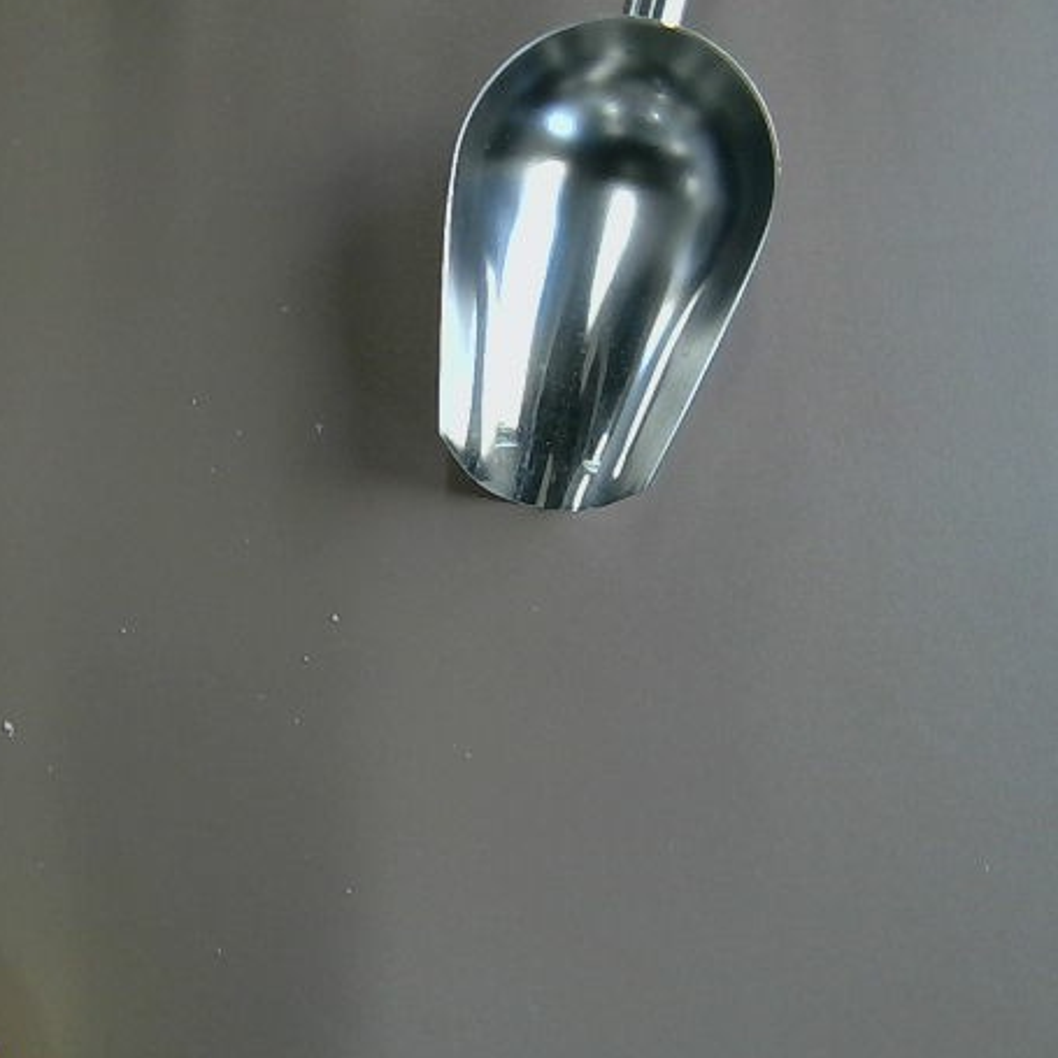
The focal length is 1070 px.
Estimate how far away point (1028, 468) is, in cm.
34.1
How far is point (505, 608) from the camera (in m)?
0.346
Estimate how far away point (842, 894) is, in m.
0.331
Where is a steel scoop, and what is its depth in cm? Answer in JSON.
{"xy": [612, 177], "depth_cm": 33.9}
